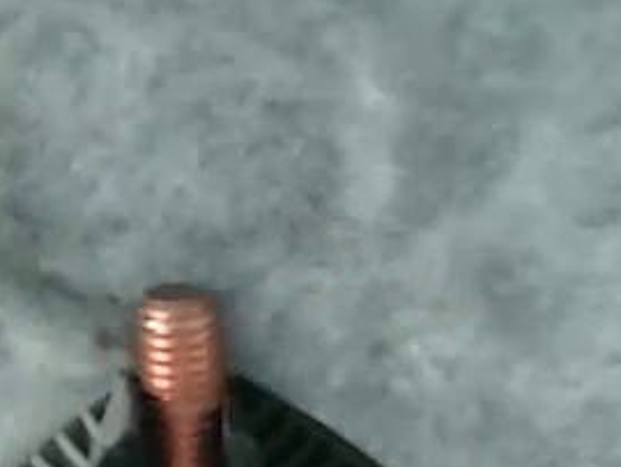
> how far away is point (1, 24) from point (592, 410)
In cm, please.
Around 7.9 centimetres.
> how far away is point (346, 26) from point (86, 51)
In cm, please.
Around 2.7 centimetres.
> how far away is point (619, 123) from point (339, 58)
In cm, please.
Around 3.1 centimetres.
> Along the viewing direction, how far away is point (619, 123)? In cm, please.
Looks like 11.4 centimetres.
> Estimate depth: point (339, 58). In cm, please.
10.9 centimetres or so.
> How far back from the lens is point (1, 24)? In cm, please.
Roughly 10.5 centimetres from the viewpoint.
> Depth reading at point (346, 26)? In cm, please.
Roughly 10.9 centimetres.
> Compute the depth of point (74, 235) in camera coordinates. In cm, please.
Roughly 11.1 centimetres from the viewpoint.
